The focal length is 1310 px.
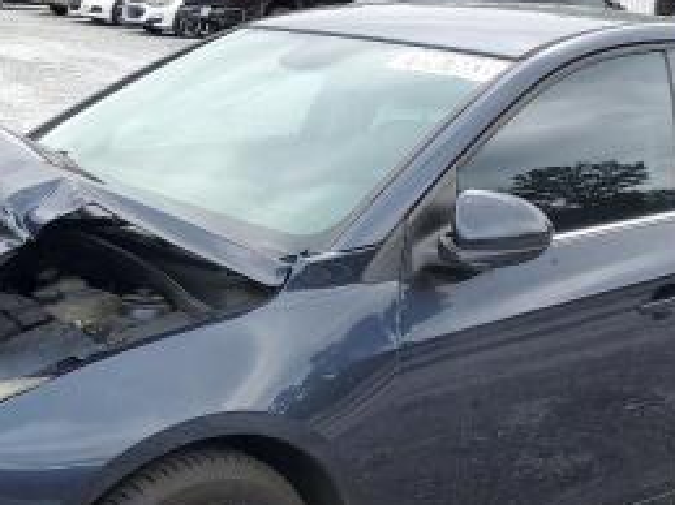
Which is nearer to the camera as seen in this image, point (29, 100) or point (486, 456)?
point (486, 456)

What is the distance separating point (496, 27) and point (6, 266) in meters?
1.60

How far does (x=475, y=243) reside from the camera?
3015mm

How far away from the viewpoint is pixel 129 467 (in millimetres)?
2577

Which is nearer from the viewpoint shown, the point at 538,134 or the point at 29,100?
the point at 538,134

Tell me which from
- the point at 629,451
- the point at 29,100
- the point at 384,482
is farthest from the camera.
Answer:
the point at 29,100

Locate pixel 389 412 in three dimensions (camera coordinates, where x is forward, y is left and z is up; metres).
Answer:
(2.99, -0.12, -0.37)

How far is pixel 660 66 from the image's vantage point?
12.5ft

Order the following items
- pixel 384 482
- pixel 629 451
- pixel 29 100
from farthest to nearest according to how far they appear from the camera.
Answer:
pixel 29 100 → pixel 629 451 → pixel 384 482

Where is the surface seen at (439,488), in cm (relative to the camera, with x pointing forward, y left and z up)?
(313, -24, -57)

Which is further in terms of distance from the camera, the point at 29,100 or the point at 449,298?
the point at 29,100

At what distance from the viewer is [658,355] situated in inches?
140

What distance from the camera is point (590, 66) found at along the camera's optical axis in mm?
3621

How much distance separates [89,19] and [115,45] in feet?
21.6

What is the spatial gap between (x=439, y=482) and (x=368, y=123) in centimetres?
96

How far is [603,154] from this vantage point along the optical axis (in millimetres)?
3606

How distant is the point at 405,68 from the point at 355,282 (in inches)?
34.3

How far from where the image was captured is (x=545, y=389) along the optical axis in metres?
3.31

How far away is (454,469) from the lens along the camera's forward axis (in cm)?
315

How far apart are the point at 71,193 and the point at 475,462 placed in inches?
46.1

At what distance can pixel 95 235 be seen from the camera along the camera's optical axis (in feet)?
9.57

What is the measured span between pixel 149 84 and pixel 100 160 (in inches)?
21.1

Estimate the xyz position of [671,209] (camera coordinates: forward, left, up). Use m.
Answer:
(3.68, -0.92, 0.11)
